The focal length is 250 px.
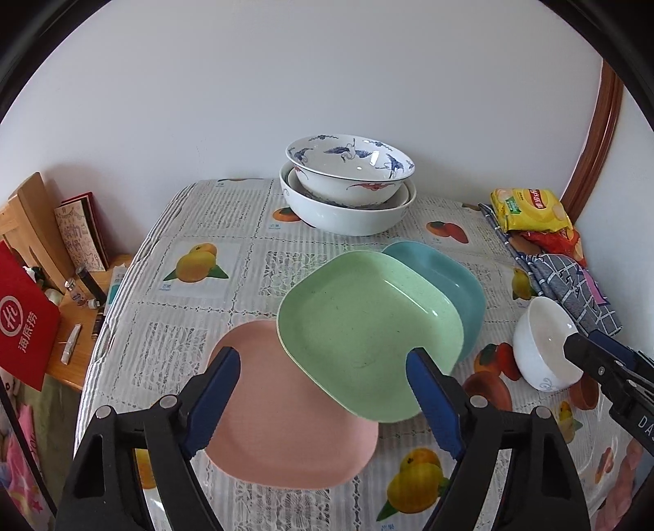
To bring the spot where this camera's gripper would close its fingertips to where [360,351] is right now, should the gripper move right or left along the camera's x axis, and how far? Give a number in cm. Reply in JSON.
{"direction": "right", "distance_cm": 3.3}

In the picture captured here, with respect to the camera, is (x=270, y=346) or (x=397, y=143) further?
(x=397, y=143)

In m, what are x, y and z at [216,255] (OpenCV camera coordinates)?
(-0.137, -0.037, 0.303)

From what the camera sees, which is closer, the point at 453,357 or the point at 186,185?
the point at 453,357

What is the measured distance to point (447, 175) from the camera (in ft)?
1.459

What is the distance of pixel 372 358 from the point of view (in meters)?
0.208

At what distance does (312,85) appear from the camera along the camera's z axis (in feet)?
1.052

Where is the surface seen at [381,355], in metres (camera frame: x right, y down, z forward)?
(0.051, 0.062, 0.210)

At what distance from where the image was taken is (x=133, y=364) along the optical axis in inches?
7.86

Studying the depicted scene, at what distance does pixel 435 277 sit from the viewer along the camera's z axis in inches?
11.74

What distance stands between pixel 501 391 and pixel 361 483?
0.527 ft

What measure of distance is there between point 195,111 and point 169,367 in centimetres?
41.9

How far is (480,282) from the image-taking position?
317 mm

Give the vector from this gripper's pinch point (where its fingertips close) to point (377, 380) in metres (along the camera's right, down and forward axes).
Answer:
(0.045, 0.044, 0.063)

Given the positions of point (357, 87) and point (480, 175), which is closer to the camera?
point (357, 87)

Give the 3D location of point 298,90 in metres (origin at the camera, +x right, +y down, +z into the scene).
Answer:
(-0.042, -0.323, 0.327)

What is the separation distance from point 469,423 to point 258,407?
0.176m

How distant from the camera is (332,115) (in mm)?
364

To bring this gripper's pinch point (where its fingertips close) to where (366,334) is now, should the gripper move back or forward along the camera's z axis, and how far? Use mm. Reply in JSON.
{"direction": "forward", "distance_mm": 92}

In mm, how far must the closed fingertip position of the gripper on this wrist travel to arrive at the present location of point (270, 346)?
104

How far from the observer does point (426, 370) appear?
0.300 feet

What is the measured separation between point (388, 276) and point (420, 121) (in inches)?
13.22

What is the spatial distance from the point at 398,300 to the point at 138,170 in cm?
55.5

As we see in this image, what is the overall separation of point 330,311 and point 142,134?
0.500 meters

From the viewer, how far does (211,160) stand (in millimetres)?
406

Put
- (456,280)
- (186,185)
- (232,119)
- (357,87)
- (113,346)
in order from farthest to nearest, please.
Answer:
(186,185), (232,119), (357,87), (456,280), (113,346)

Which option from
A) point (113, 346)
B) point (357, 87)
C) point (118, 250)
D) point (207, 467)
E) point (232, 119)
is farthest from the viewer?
point (118, 250)
